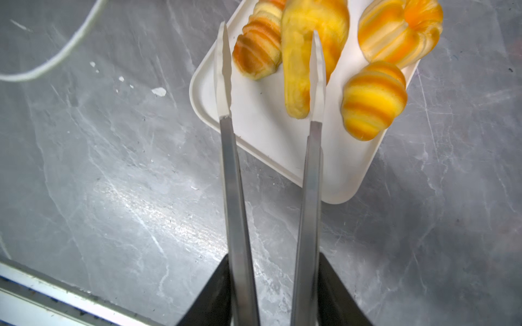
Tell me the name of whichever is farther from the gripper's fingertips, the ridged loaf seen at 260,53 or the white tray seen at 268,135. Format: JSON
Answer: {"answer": "ridged loaf"}
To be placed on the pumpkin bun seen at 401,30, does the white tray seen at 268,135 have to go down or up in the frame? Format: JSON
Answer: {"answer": "up"}
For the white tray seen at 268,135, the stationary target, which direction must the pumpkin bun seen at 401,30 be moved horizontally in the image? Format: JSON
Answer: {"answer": "left"}
